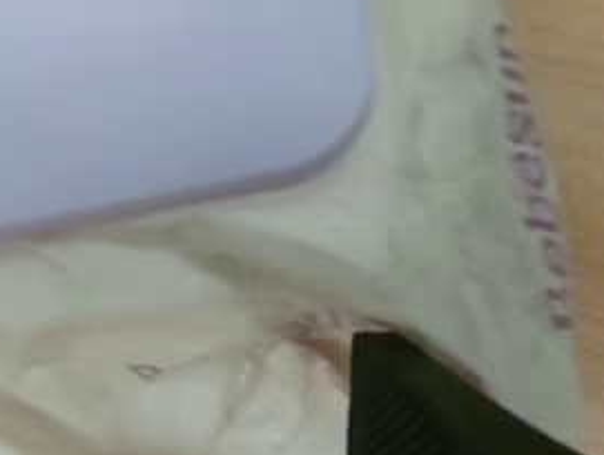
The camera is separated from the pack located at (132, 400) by twelve centimetres.
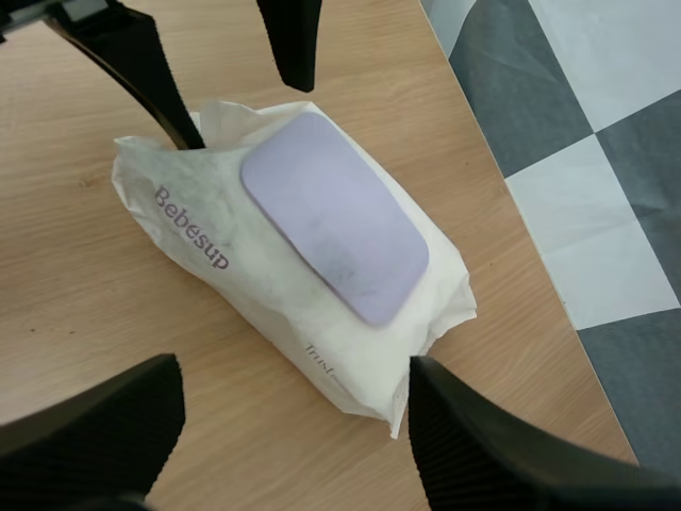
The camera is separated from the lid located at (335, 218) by twenty-one centimetres.
